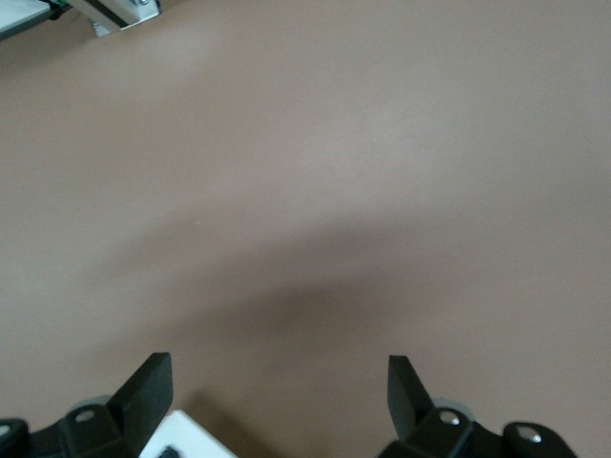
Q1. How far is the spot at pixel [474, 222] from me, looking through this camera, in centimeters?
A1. 40.2 cm

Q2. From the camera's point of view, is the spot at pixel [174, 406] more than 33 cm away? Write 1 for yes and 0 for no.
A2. 1

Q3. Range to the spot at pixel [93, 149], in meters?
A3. 0.432 m

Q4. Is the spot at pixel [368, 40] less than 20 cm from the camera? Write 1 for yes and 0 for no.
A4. 0

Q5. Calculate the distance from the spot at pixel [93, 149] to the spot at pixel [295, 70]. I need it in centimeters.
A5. 25.4 cm

